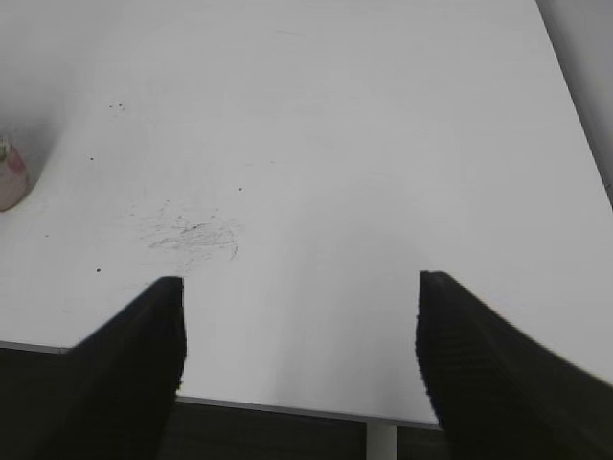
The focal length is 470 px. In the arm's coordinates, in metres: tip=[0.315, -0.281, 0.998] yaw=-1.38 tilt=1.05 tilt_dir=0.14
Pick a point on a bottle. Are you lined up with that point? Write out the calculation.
Bottle: at (9, 177)
Going straight down, the gripper lands at: (273, 459)
Offset right in the picture ≈ -0.228 m
Offset up in the picture ≈ 0.213 m
Picture right, in the arm's axes = (cos(yaw), sin(yaw)) = (cos(-1.38), sin(-1.38)) = (0.190, -0.982)
Picture up, in the arm's axes = (-sin(yaw), cos(yaw)) = (0.982, 0.190)
Move = offset right × picture right + offset up × picture up = -0.228 × (0.190, -0.982) + 0.213 × (0.982, 0.190) = (0.166, 0.264) m
Target = tip + move = (0.315, -0.281) + (0.166, 0.264) = (0.481, -0.017) m
Distance to move = √(0.166² + 0.264²) = 0.312 m
Lined up (within 0.02 m)? 0.312 ≥ 0.02, so no
